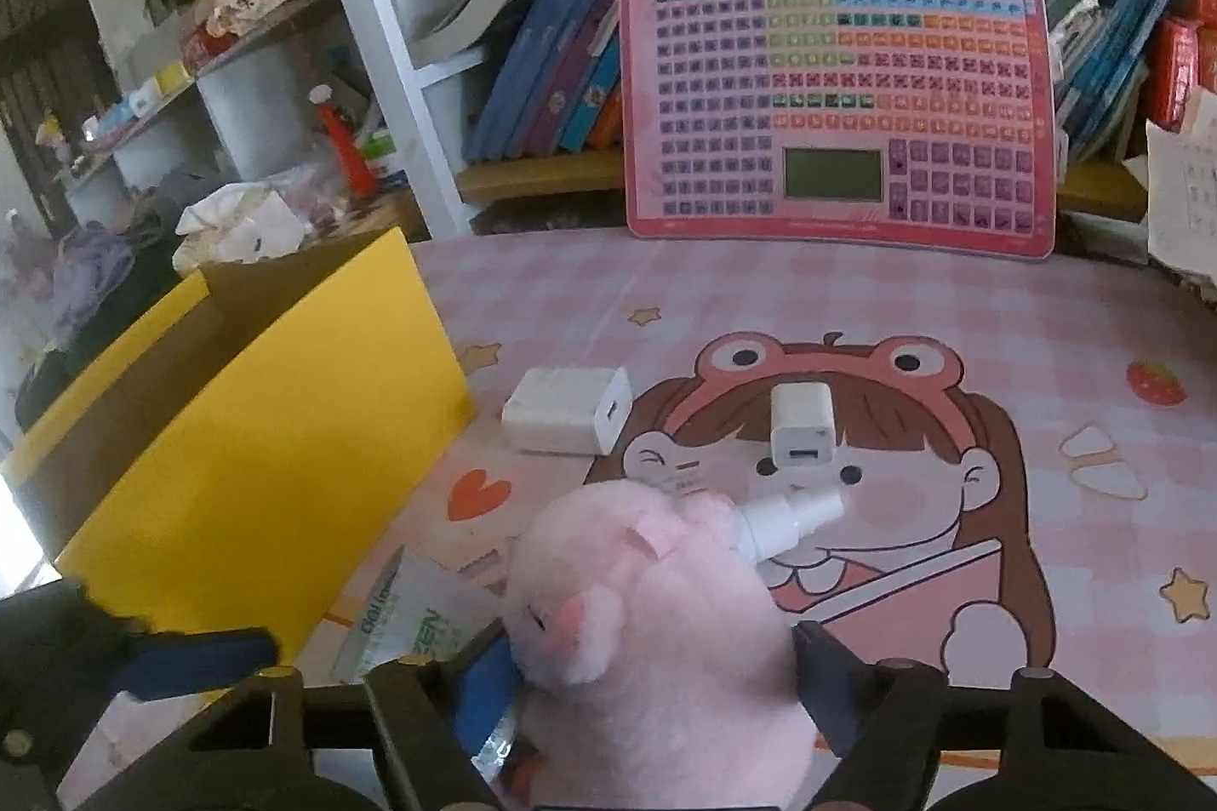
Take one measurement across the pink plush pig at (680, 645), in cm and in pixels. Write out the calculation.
Real span ≈ 5.4 cm
Edges: (520, 666), (790, 631)
Apparent span = √((790 − 520)² + (666 − 631)²) = 272 px
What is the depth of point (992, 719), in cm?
7.8
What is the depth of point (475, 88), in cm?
55.5
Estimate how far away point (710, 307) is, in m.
0.380
